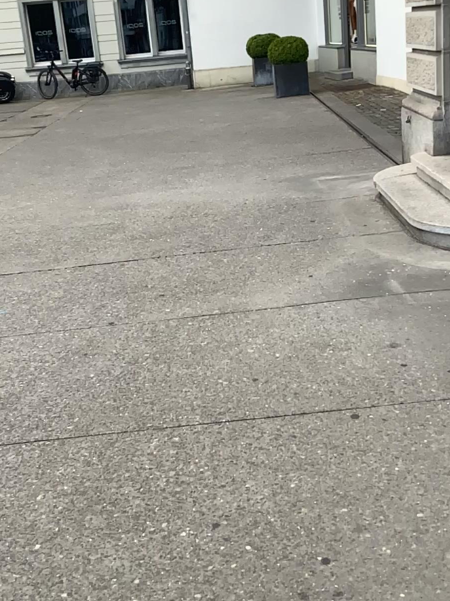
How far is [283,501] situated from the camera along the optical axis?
2.51 metres

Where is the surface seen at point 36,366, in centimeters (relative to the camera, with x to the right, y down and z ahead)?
(-87, 30, 373)

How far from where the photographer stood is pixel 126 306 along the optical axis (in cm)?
433

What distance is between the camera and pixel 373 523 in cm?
235

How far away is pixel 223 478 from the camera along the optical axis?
267 centimetres

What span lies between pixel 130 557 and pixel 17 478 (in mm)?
643

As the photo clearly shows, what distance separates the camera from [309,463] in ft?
8.86

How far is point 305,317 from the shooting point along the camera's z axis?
3.91 metres

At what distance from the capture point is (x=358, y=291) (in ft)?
13.7

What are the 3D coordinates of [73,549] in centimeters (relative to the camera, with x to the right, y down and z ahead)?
(-44, 72, 240)

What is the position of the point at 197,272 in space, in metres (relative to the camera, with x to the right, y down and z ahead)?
(-0.16, -0.17, 4.74)

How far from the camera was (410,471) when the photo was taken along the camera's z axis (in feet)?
8.46

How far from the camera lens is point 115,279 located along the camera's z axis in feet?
15.7
